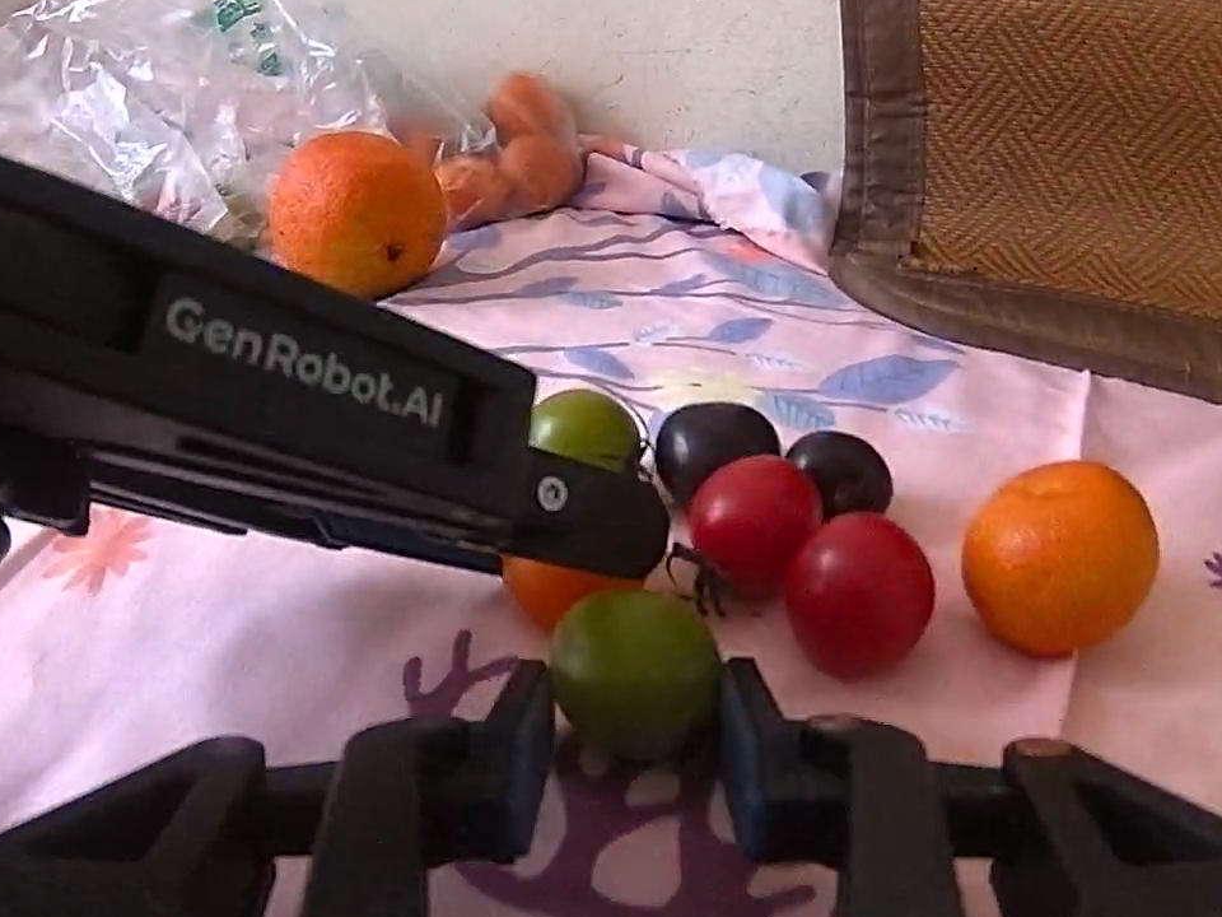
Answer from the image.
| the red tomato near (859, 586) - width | 29 mm |
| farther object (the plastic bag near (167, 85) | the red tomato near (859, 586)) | The plastic bag |
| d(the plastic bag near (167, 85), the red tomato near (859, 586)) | 414 mm |
